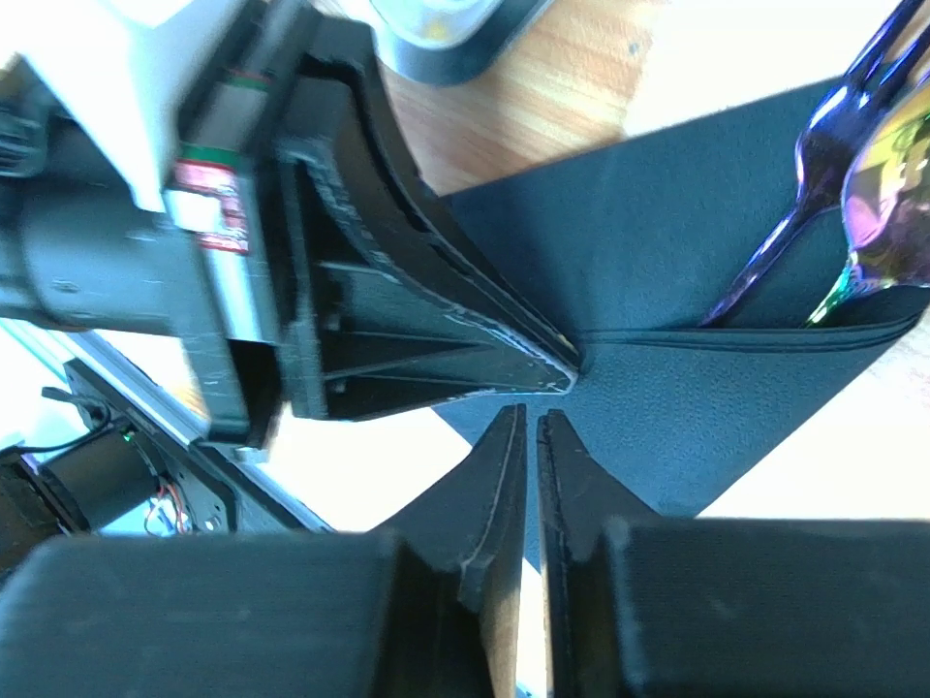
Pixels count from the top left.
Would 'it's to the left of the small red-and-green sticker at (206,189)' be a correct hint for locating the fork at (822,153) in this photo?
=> no
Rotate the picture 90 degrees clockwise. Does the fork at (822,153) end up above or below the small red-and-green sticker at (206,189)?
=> below
